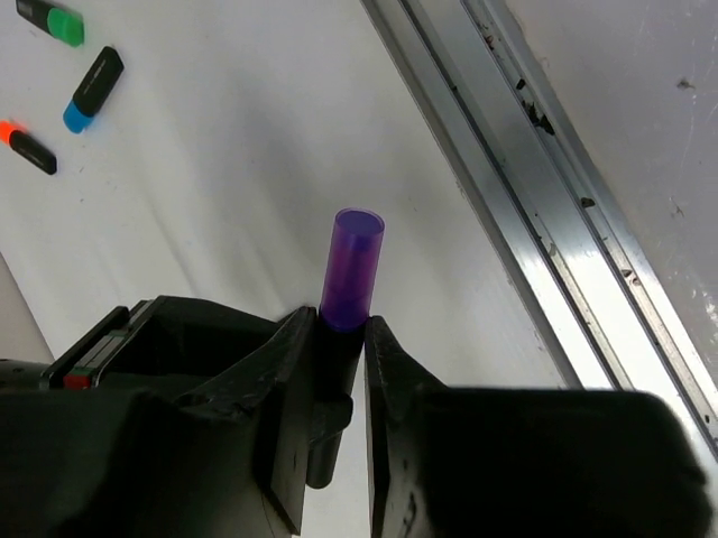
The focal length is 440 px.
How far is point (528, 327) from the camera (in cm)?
25.9
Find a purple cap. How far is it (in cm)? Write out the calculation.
Pixel: (357, 234)
Endpoints: (341, 331), (362, 210)
Size in pixels = √((362 − 341)² + (331 − 210)²) = 123 px
Actual size ≈ 3.8 cm
Distance = focal length × actual size / size in pixels = 440 × 3.8 / 123 = 13.6 cm
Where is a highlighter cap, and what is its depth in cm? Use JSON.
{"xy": [75, 120], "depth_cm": 43.6}
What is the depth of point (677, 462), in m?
0.031
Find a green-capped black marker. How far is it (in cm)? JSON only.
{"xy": [63, 25], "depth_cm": 40.5}
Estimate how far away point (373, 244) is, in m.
0.126
